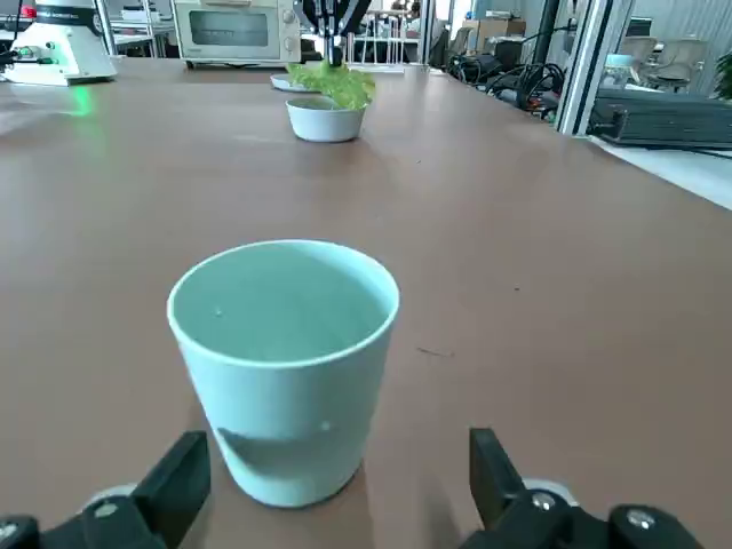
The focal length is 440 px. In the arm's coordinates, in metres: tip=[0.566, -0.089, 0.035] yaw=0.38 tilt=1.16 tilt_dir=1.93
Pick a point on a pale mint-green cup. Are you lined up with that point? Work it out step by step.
Pale mint-green cup: at (284, 371)
Going straight down, the gripper lands at: (343, 443)
Offset right in the picture ≈ -0.016 m
Offset up in the picture ≈ -0.017 m (measured parallel to the ground, though from here the point appears above the landing spot)
Picture right, in the arm's axes = (cos(yaw), sin(yaw)) = (cos(0.38), sin(0.38)) = (0.929, 0.371)
Picture up, in the arm's axes = (-sin(yaw), cos(yaw)) = (-0.371, 0.929)
Move = offset right * picture right + offset up * picture up = -0.016 * (0.929, 0.371) + (-0.017) * (-0.371, 0.929) = (-0.009, -0.022) m
Goal = tip + move = (0.566, -0.089) + (-0.009, -0.022) = (0.557, -0.111) m
Length of the move = sqrt((-0.009)^2 + (-0.022)^2) = 0.024 m
Lined up (within 0.02 m)? 0.024 >= 0.02, so no
